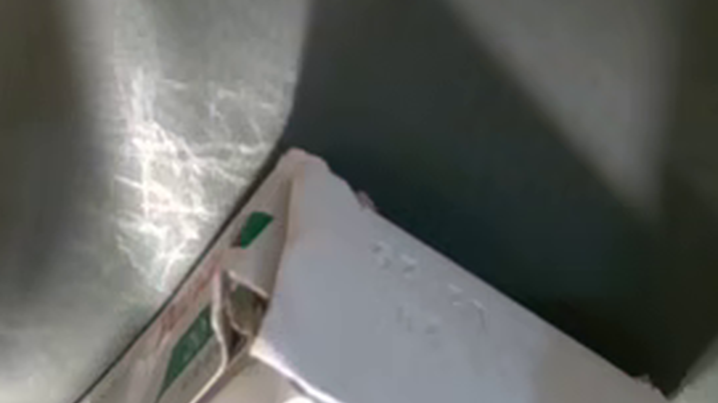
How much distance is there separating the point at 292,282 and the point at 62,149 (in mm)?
30

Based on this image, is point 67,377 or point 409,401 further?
point 67,377

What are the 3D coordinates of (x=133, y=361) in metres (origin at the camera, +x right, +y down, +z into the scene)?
(-0.024, 0.017, 0.089)

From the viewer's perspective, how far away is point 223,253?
8.1cm

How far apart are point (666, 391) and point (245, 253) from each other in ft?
0.155

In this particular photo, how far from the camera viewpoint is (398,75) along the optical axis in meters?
0.074

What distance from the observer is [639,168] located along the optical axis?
77 millimetres

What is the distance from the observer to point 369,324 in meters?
0.070

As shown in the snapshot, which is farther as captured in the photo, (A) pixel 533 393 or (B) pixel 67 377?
(B) pixel 67 377

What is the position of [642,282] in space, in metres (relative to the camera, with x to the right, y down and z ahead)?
(0.027, 0.008, 0.084)

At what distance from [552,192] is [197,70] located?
0.034 m

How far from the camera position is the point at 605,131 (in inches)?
2.97

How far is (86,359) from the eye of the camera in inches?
3.86

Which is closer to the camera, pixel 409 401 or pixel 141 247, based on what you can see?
pixel 409 401

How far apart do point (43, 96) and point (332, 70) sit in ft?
0.091

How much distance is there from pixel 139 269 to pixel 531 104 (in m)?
0.044

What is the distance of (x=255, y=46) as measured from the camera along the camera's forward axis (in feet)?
0.242

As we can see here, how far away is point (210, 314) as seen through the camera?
2.93 inches

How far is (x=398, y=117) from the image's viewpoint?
7.7cm

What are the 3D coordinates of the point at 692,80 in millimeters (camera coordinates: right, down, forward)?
(27, -10, 72)

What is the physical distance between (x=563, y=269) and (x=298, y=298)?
0.097 ft
